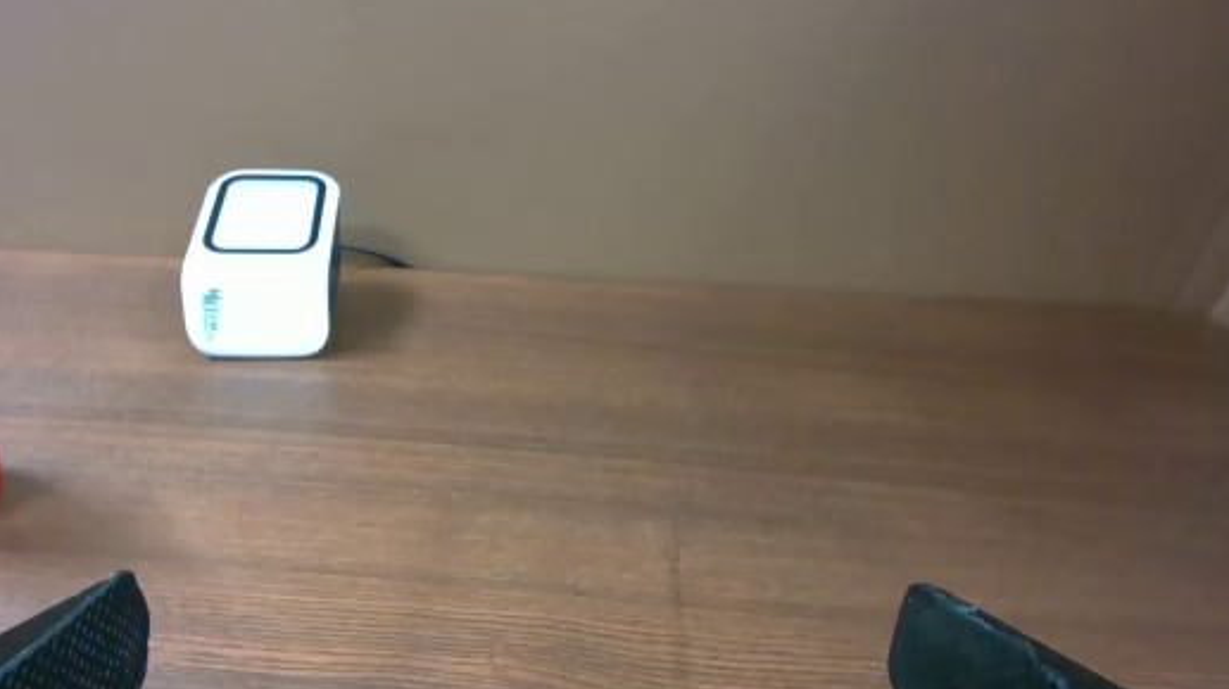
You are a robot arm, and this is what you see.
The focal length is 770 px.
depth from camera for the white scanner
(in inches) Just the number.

18.9

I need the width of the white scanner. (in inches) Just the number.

3.7

